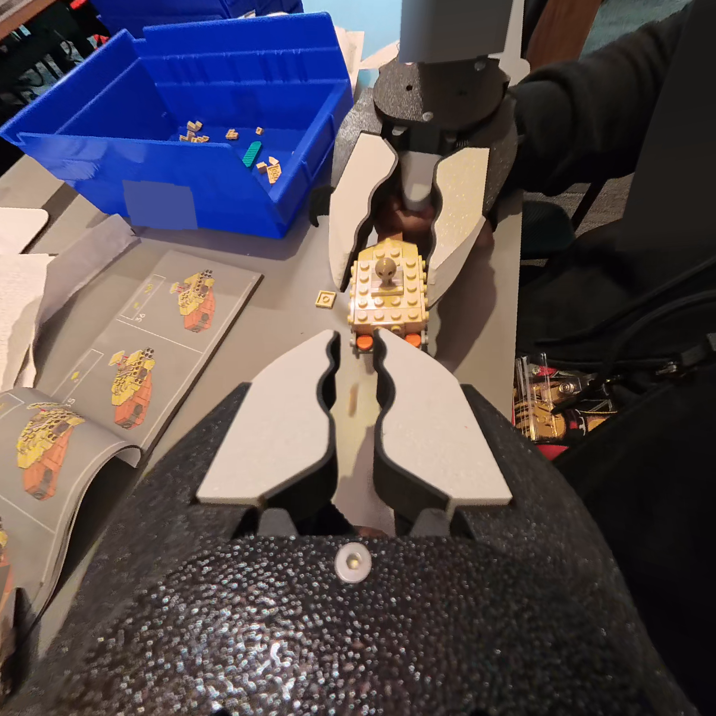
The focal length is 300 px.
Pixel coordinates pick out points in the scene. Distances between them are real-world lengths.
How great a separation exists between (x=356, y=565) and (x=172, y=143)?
0.31 meters

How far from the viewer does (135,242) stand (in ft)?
1.16

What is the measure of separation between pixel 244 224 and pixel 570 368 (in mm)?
324

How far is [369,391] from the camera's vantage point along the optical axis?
9.21 inches

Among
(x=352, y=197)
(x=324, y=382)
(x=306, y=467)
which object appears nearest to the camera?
(x=306, y=467)

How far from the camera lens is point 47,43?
1.33m

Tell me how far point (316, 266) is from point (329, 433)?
24.8 cm

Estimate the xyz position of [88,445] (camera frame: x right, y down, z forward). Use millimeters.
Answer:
(-191, 62, 213)

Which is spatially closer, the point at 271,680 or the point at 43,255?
the point at 271,680

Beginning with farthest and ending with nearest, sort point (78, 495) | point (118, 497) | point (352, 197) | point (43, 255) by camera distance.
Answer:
1. point (43, 255)
2. point (118, 497)
3. point (78, 495)
4. point (352, 197)

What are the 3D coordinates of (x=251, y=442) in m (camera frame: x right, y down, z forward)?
(-0.026, 0.021, 0.075)

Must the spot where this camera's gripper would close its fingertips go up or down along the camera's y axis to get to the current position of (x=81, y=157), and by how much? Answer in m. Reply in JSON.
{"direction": "up", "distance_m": 0.183}

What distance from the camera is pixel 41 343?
1.008 feet

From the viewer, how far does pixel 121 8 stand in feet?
1.64

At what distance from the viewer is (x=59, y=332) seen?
12.22 inches

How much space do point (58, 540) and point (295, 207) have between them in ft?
1.04

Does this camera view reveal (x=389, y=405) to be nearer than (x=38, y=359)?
Yes

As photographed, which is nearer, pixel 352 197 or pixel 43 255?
pixel 352 197

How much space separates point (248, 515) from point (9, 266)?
46.0 cm

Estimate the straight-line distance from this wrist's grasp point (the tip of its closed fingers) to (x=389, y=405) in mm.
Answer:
62

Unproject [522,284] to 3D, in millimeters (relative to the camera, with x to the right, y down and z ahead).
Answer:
(188, -84, 343)

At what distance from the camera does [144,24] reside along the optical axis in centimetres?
50.7

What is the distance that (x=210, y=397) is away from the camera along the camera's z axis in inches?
9.94

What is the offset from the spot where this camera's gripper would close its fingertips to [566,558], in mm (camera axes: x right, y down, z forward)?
(38, 46, -89)

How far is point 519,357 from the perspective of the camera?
260mm

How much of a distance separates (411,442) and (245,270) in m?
0.28

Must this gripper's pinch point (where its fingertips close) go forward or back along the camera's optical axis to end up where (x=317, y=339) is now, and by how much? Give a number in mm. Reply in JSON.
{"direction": "back", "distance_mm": 26}
